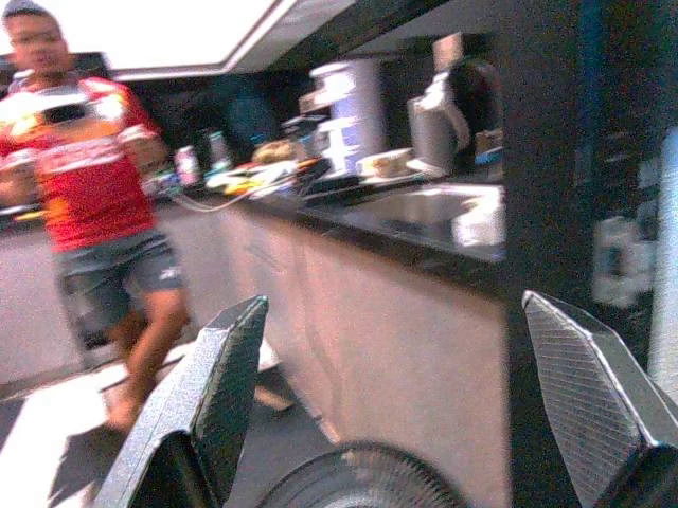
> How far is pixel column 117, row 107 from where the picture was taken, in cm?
Approximately 123.9 cm.
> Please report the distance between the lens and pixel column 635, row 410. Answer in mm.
I'd say 69 mm.
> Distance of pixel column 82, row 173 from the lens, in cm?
I'd estimate 118.8 cm.
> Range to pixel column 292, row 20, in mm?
1355 mm, roughly.
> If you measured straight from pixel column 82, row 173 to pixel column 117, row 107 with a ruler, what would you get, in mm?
About 217 mm apart.
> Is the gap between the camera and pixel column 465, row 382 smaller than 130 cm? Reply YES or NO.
YES
